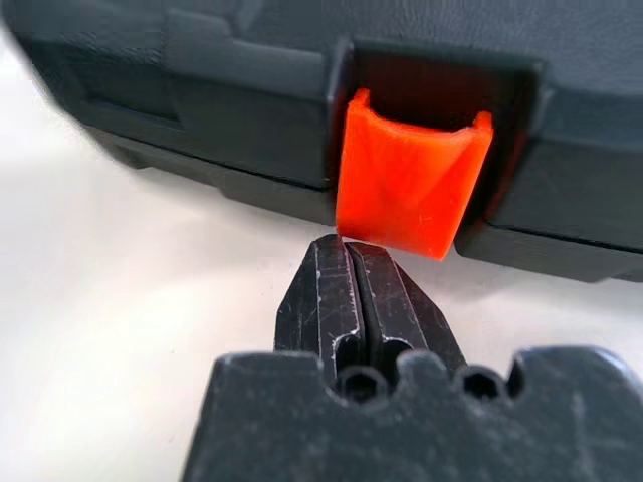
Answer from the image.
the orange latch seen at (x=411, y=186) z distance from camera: 79 mm.
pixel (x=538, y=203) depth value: 77 mm.
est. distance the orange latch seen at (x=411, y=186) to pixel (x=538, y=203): 25 mm.
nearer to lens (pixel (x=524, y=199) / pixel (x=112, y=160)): Pixel (x=524, y=199).
